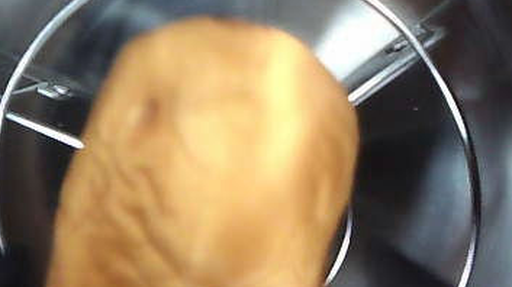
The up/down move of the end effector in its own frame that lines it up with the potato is 2.6 cm up.
